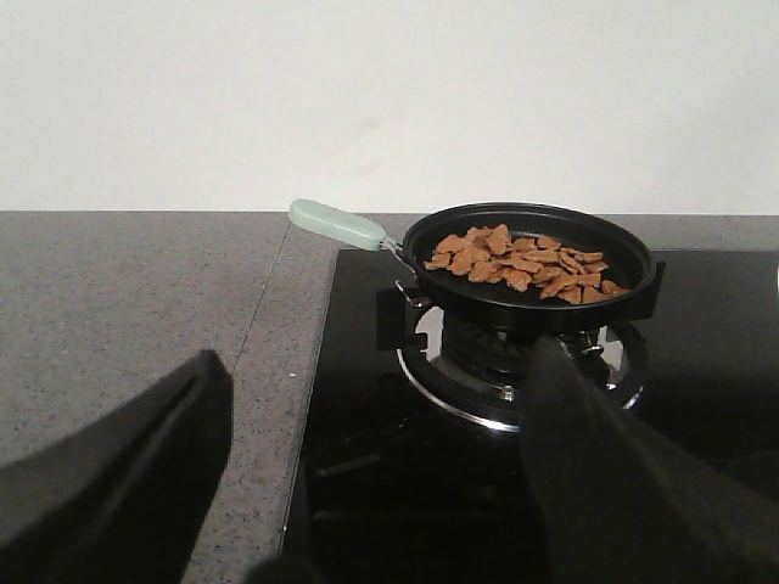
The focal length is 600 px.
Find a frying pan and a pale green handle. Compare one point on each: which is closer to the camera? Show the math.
Frying pan: pixel (496, 307), depth ≈ 34.1 cm
Pale green handle: pixel (318, 218), depth ≈ 37.7 cm
Comparison: 34.1 < 37.7
Closer: frying pan
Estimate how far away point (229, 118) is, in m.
0.639
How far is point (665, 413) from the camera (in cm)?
39.2
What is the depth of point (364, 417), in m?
0.386
